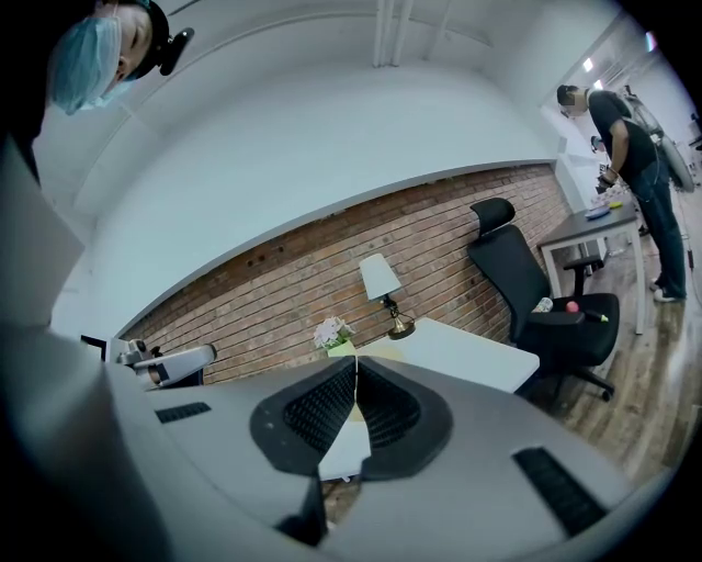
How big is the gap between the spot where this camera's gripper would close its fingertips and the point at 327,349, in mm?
686

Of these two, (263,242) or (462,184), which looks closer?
(263,242)

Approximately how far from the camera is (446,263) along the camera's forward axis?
86.8 centimetres

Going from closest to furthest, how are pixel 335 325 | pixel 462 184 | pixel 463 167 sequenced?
pixel 335 325 < pixel 463 167 < pixel 462 184

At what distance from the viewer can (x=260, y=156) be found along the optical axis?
0.753 meters

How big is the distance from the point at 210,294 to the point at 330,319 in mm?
769

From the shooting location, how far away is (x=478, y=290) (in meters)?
0.859

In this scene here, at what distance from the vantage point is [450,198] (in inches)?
35.81

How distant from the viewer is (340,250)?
33.90 inches

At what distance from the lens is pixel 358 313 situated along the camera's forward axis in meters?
0.833

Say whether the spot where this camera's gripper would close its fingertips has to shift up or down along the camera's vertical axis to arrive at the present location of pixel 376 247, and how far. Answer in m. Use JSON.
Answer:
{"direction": "up", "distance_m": 0.212}

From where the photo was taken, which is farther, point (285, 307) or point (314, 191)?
point (285, 307)

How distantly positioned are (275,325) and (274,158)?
917 mm

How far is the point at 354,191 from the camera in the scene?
0.750m

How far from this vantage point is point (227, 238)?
0.712m

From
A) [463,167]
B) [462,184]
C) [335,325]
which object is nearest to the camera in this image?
[335,325]

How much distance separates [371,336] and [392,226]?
59.8 cm

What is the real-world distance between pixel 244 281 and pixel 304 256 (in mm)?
379

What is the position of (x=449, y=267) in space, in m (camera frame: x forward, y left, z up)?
(0.867, -0.546, 0.058)

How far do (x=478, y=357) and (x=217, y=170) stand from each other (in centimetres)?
145.5

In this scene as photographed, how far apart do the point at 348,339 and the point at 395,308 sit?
26.0cm

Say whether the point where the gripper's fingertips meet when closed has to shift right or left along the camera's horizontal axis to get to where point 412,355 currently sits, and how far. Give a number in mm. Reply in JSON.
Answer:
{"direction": "right", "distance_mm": 212}

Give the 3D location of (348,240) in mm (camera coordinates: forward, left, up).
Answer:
(867, 25, 194)

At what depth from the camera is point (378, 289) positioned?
692 mm

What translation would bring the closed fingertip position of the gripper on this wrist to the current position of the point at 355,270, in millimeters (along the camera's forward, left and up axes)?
(746, -22, 89)

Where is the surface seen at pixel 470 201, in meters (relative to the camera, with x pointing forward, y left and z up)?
(0.913, -0.776, 0.505)
